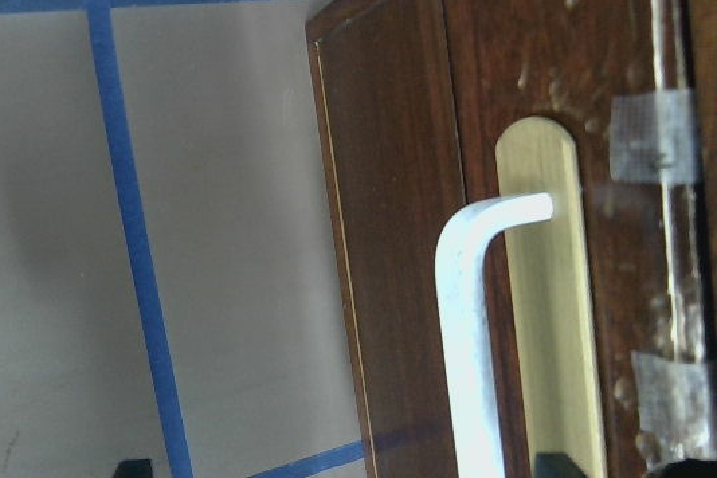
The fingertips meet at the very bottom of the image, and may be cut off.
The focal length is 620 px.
The white handle is located 6.9 cm from the end effector's fingertips.
